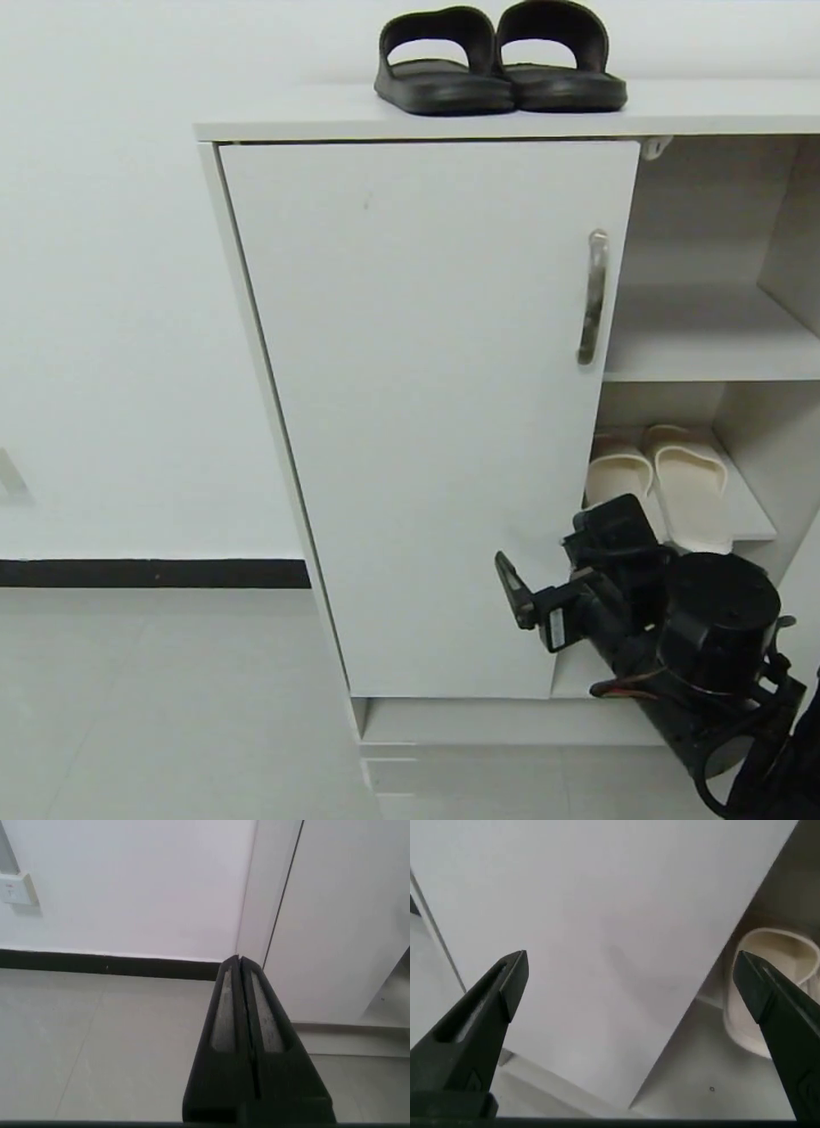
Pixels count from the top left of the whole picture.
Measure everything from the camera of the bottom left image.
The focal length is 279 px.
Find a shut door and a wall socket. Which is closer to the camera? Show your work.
Shut door: at (372, 906), depth ≈ 48.8 cm
Wall socket: at (9, 890), depth ≈ 71.3 cm
Compare the depths: 48.8 < 71.3
Closer to the camera: shut door
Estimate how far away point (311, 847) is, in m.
0.417
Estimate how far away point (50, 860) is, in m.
0.700
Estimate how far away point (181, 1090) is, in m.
0.695
